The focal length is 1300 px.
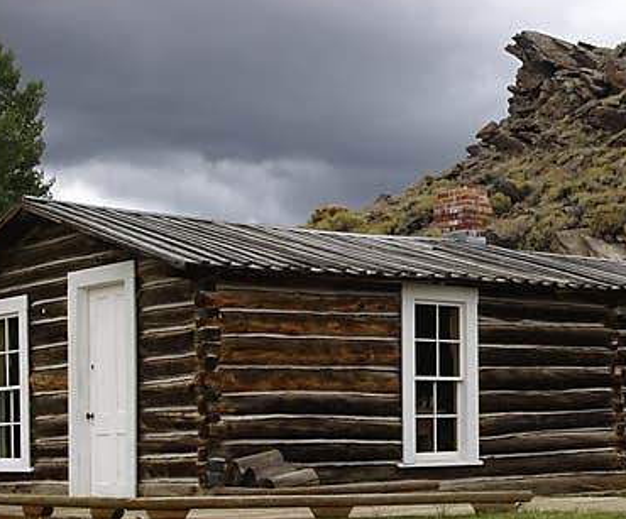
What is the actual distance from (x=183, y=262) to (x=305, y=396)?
2.11 m

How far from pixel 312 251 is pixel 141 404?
8.96ft

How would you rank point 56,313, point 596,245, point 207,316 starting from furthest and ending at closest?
point 596,245 → point 56,313 → point 207,316

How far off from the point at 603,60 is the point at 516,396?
131ft

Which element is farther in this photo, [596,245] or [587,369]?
[596,245]

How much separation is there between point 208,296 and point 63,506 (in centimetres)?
249

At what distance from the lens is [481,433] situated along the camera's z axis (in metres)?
15.2

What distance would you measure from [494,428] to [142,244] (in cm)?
482

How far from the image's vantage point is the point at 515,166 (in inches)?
1860

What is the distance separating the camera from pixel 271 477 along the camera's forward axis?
512 inches

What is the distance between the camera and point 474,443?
15082 millimetres

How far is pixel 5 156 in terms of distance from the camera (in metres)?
36.3

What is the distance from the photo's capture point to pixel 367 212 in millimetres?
50119

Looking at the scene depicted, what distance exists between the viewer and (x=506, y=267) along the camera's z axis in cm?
1651

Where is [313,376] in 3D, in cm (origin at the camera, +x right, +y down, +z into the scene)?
(1, 124, 1381)

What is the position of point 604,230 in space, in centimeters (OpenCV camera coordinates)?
(752, -75, 3300)

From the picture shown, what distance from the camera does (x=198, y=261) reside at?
12850 millimetres

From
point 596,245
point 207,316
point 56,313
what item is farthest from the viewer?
point 596,245

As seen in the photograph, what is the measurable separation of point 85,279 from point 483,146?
127 feet

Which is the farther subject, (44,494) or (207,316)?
(44,494)

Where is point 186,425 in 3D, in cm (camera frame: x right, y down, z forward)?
(-128, 170, 1339)

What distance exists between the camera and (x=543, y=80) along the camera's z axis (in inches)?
2100
